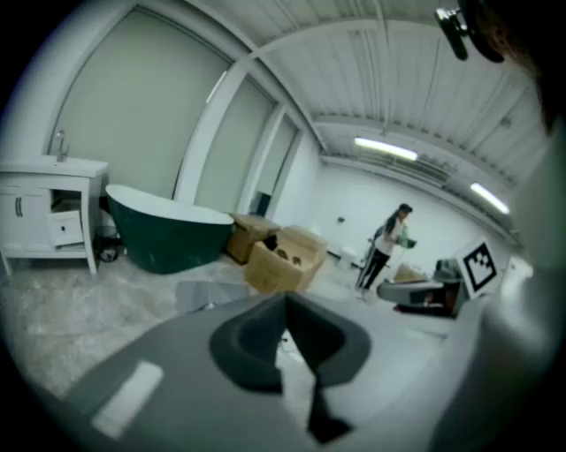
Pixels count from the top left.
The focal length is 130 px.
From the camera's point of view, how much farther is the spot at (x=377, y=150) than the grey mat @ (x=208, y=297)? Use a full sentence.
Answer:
Along the optical axis, the spot at (x=377, y=150) is offset behind the grey mat @ (x=208, y=297) by 1.53 m.
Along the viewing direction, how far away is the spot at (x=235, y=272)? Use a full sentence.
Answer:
The estimated depth of the spot at (x=235, y=272) from the camera is 1.40 m.
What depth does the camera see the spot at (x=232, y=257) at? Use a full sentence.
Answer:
The depth at the spot at (x=232, y=257) is 1.62 m.
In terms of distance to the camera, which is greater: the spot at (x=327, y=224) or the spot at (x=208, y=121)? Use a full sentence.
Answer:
For the spot at (x=327, y=224) versus the spot at (x=208, y=121), the deeper object is the spot at (x=327, y=224).
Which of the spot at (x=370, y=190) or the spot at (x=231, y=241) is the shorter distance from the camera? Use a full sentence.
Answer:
In this photo, of the spot at (x=370, y=190) and the spot at (x=231, y=241), the one closer to the camera is the spot at (x=231, y=241).
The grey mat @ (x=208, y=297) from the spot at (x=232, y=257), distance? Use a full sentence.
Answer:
The real-world distance between the grey mat @ (x=208, y=297) and the spot at (x=232, y=257) is approximately 0.75 m.
